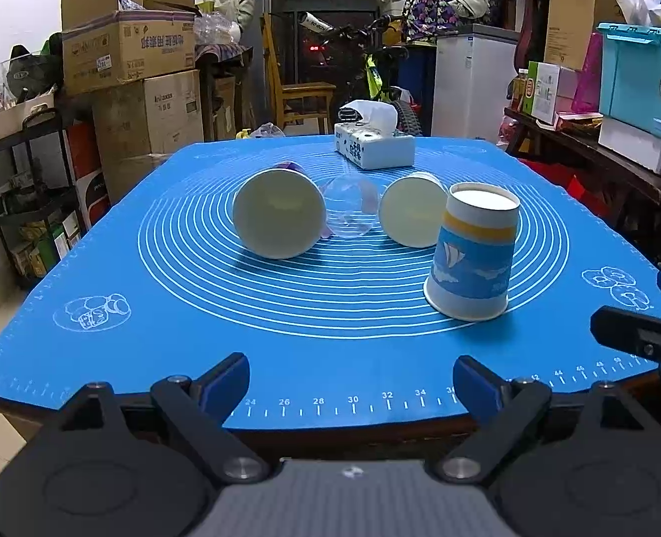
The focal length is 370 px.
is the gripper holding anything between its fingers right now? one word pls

No

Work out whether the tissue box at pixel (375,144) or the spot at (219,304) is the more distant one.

the tissue box at pixel (375,144)

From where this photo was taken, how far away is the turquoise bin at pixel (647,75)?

~54.8 cm

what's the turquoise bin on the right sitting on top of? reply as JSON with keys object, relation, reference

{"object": "turquoise bin", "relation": "on top of", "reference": "white box"}

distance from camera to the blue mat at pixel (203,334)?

~25.3 cm

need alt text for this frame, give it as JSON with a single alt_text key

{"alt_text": "Gripper view of a blue mat with paper cups and a tissue box on it, in a cluttered room with cardboard boxes and a bicycle behind"}

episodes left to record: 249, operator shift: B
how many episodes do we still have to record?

There are 249 episodes left to record.

